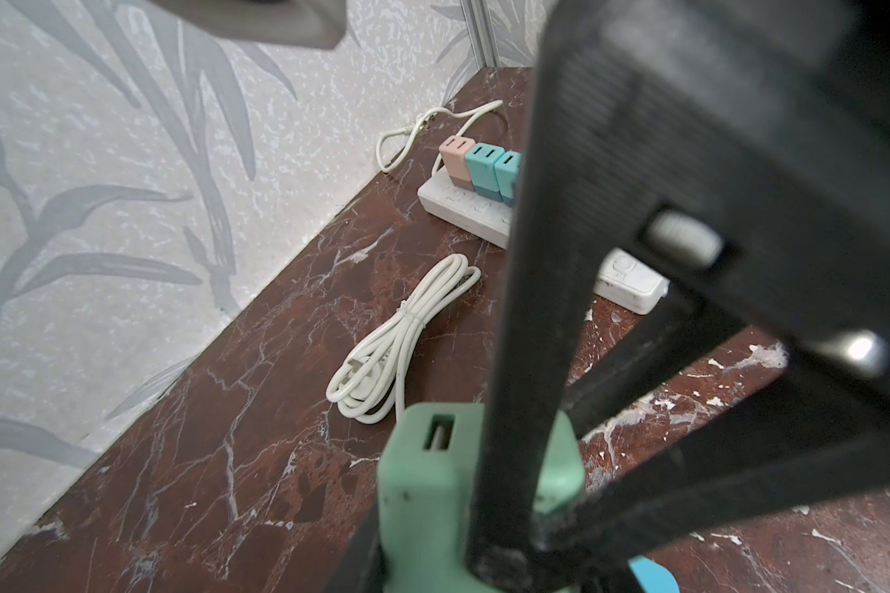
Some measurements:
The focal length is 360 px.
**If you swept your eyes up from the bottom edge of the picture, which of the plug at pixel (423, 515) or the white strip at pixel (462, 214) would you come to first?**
The plug.

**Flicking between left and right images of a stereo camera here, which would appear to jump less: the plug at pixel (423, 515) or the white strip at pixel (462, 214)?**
The white strip.

